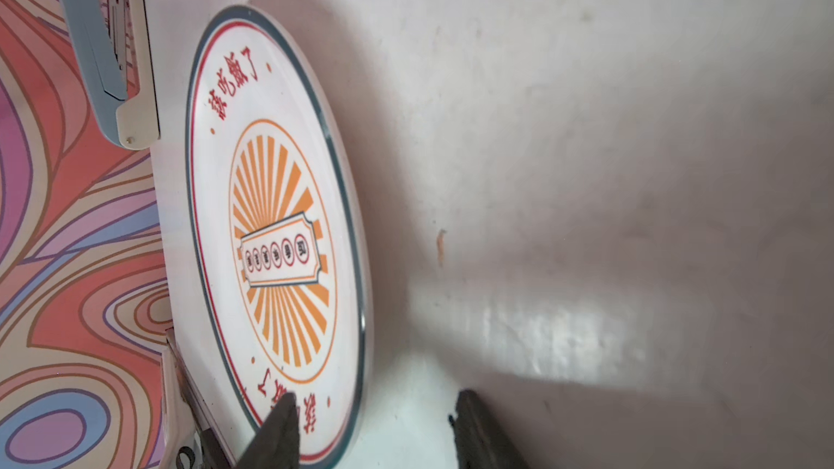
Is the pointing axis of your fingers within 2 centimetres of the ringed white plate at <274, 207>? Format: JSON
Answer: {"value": false}
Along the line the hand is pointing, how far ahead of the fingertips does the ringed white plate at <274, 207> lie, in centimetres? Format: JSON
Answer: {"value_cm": 7.9}
